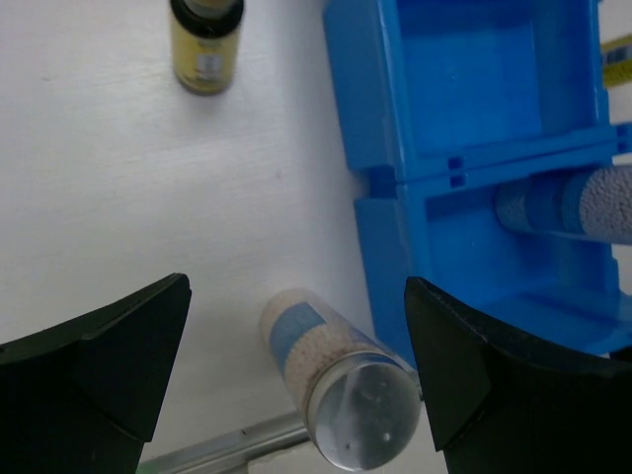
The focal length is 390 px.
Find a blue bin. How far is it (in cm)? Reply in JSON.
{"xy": [450, 86], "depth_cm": 34.5}
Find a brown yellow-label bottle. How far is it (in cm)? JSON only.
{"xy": [204, 25], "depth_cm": 18.7}
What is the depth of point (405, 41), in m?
0.329
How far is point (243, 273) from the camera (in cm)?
31.3
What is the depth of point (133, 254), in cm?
28.8
